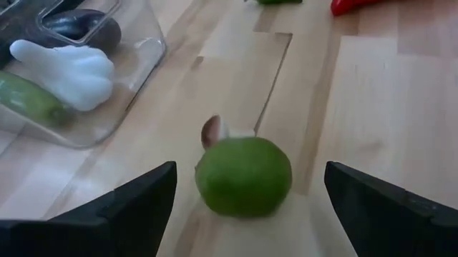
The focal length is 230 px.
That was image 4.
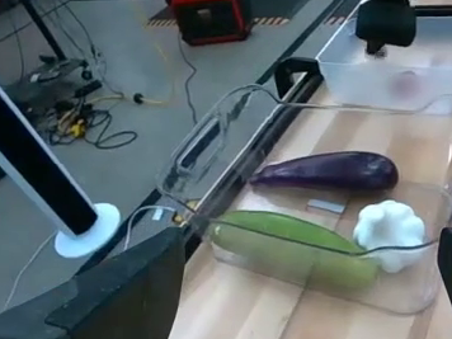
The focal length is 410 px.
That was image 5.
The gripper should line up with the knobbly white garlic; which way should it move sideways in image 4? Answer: Left.
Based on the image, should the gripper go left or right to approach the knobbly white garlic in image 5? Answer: Right.
